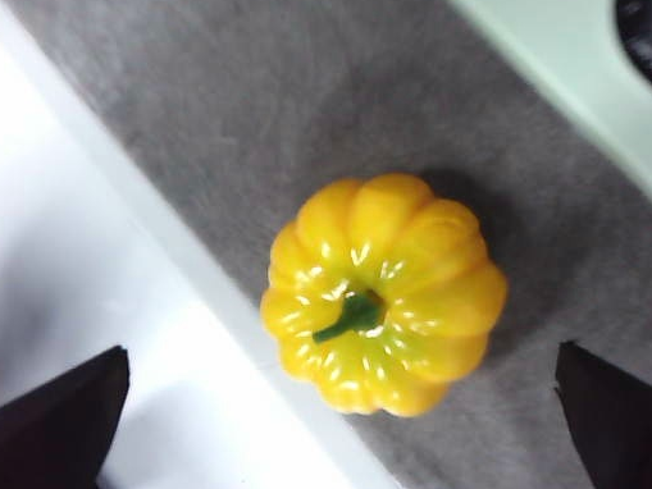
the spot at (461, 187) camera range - 219 millimetres
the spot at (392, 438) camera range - 238 millimetres
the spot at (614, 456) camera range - 100 millimetres
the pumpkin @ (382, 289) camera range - 181 millimetres
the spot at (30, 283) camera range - 302 millimetres
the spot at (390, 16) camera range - 224 millimetres
